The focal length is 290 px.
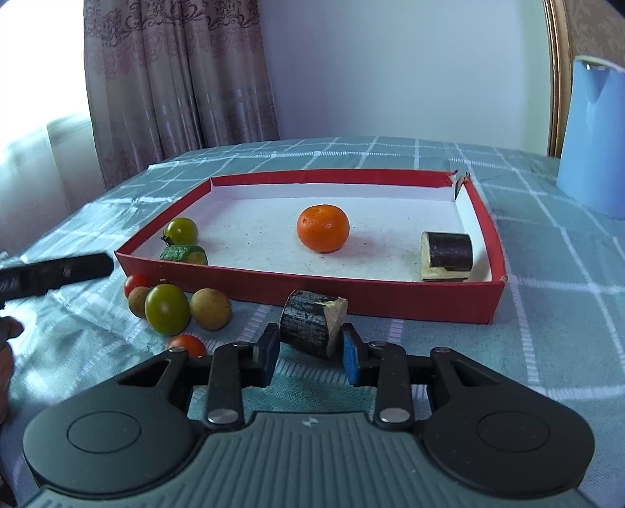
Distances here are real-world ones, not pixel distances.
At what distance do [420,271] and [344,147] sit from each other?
1.360ft

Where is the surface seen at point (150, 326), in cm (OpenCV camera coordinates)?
(-12.1, 5.1, 19.5)

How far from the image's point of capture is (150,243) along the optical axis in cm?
27.6

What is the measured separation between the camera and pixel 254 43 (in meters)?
1.110

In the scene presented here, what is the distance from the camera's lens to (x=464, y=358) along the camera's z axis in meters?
0.079

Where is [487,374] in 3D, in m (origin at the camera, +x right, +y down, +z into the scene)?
(0.050, 0.032, 0.067)

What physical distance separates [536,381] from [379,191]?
0.837 ft

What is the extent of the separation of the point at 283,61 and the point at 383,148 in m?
0.987

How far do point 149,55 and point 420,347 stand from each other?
1.144 m

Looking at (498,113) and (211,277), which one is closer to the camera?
(211,277)

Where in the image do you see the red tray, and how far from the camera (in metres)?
(391, 299), 0.165 metres

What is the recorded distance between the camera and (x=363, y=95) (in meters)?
1.055

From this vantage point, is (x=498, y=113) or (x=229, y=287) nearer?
(x=229, y=287)

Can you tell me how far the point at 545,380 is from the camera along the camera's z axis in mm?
116

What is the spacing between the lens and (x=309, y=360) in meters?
0.160

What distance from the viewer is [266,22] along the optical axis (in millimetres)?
1047

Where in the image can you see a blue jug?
[594,137]

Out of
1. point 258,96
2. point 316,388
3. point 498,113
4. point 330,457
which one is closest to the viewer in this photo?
point 330,457

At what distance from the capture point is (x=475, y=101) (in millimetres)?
808

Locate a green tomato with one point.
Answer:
[181, 231]

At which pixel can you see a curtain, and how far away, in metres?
(176, 86), 0.864 metres
